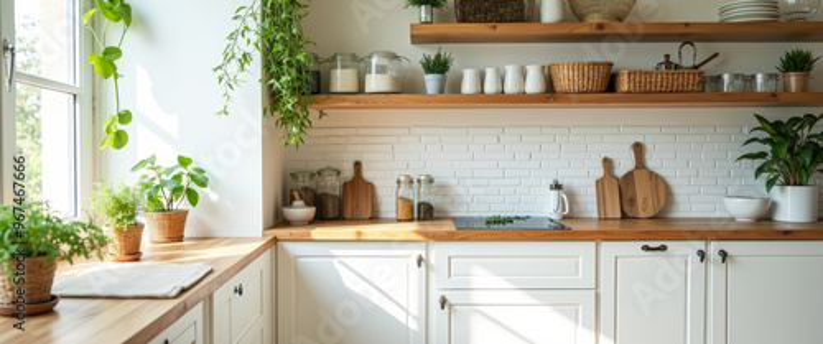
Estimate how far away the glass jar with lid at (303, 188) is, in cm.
342.0
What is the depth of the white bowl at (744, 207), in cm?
325.8
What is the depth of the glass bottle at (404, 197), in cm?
334.2
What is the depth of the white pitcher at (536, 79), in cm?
319.5
